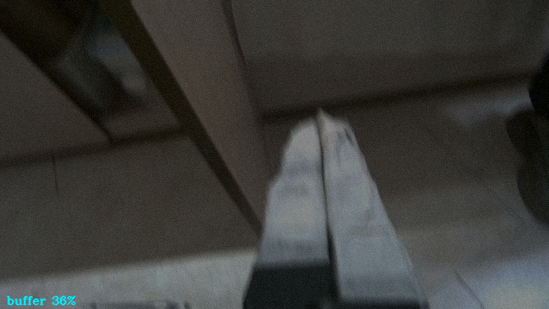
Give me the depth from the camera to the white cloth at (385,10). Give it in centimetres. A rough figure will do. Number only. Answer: 63
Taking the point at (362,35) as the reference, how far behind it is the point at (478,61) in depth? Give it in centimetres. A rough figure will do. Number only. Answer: 10
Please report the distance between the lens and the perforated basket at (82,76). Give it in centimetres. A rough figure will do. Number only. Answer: 85
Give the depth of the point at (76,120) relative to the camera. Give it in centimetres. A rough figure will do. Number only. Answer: 85
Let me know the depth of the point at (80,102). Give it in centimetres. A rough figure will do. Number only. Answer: 91
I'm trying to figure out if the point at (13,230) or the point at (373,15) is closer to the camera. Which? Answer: point at (373,15)
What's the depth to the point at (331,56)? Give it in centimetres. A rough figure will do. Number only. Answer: 75
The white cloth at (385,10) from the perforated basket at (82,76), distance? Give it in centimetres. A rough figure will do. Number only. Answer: 72
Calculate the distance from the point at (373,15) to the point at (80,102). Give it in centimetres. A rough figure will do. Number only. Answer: 76
